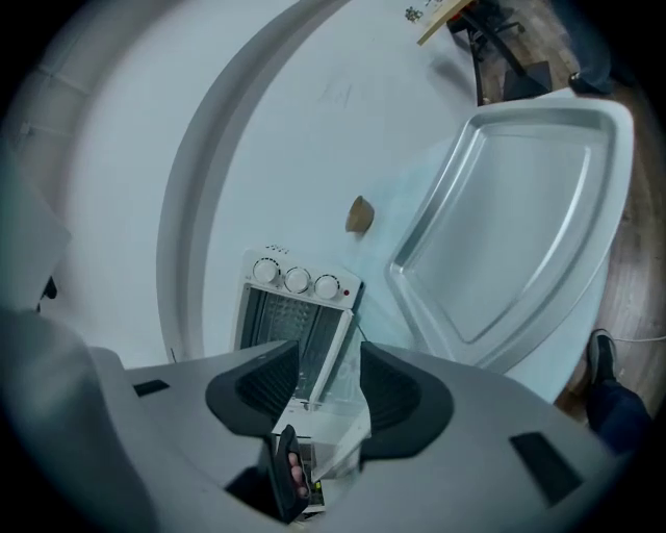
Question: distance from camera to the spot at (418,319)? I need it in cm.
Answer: 17.4 cm.

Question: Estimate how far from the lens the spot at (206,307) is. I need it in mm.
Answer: 624 mm.

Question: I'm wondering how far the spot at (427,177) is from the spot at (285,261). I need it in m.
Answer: 0.304 m.

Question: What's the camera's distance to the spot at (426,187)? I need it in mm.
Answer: 233 mm.

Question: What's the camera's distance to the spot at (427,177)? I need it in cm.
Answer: 23.6 cm.

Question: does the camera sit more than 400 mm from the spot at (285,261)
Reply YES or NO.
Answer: NO.

